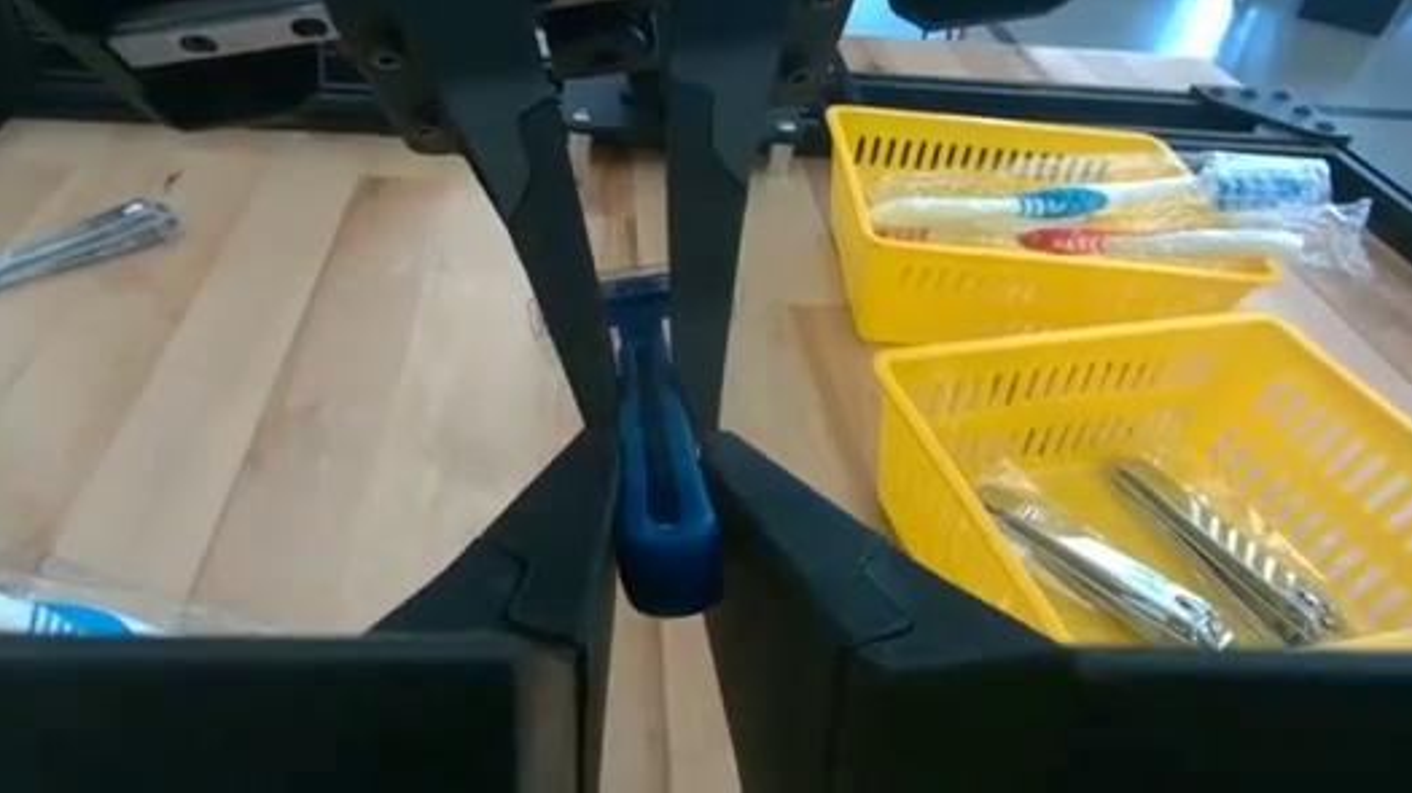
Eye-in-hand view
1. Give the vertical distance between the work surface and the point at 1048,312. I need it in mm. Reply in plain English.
It's 30 mm up.
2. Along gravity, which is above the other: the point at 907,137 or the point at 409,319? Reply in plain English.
It's the point at 907,137.
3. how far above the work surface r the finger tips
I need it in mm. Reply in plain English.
I'd estimate 147 mm.
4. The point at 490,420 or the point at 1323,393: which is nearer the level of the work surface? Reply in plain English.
It's the point at 490,420.
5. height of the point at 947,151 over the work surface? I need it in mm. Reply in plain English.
It's 43 mm up.
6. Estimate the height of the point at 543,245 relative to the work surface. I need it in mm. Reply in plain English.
It's 155 mm up.
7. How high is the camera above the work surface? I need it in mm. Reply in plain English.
The camera is at 230 mm.
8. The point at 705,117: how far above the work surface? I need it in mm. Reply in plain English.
It's 170 mm up.
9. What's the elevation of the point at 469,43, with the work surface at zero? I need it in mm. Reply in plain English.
It's 177 mm up.
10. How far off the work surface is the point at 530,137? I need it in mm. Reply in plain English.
Its height is 166 mm.
